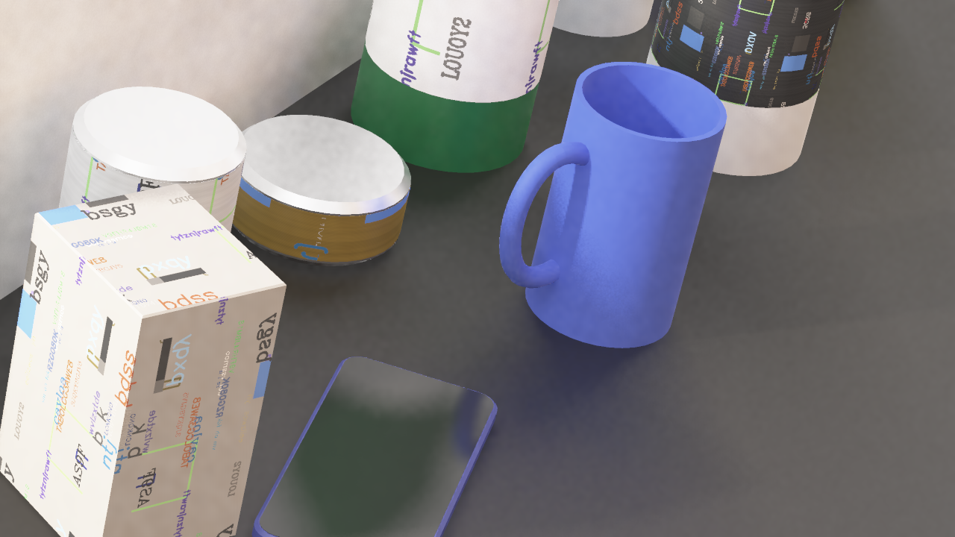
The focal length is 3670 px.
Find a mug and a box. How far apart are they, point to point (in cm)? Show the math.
Mug: pixel (617, 204), depth ~ 164.3 cm
Box: pixel (138, 368), depth ~ 141.2 cm
Offset in the image plane ~ 20.4 cm
Depth offset = 164.3 - 141.2 = 23.1 cm
Total distance = sqrt(offset in the image plane**2 + depth offset**2) = sqrt(20.4**2 + 23.1**2) = 30.8 cm
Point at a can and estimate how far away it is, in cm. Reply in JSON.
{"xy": [320, 191], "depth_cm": 167.9}
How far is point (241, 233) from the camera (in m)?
1.696
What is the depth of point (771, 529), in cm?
158.4
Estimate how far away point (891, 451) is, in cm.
165.5
